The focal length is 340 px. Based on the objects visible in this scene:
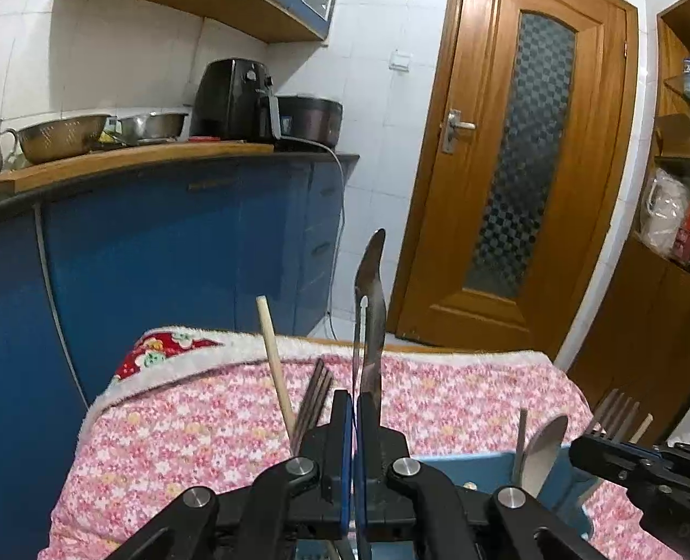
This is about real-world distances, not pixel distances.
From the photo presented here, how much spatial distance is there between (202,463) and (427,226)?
125.7 centimetres

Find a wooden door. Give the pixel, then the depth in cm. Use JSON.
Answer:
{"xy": [517, 160], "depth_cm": 115.6}

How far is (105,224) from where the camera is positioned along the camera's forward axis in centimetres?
40.0

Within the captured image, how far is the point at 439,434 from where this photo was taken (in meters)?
0.293

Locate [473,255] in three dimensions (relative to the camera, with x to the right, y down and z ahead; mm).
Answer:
(539, -110, 1339)

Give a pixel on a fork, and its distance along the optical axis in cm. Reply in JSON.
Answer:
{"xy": [314, 399], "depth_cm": 11.7}

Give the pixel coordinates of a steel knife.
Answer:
(373, 291)

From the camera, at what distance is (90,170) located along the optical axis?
33.2 centimetres

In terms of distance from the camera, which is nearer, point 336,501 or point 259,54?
point 336,501

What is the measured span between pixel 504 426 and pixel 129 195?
598mm

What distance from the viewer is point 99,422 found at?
9.14 inches

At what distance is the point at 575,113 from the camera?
1000mm

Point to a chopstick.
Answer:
(272, 366)

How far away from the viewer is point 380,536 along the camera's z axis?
0.194ft

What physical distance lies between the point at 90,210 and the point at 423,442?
512 millimetres

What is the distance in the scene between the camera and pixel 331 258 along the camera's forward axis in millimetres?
1483

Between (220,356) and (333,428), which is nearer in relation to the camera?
(333,428)

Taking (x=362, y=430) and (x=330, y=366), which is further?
(x=330, y=366)

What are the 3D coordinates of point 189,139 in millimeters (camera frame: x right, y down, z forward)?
(-405, -375, 754)

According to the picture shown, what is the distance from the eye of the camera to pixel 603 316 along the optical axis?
3.469 ft

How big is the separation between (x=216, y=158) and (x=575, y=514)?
0.731 metres
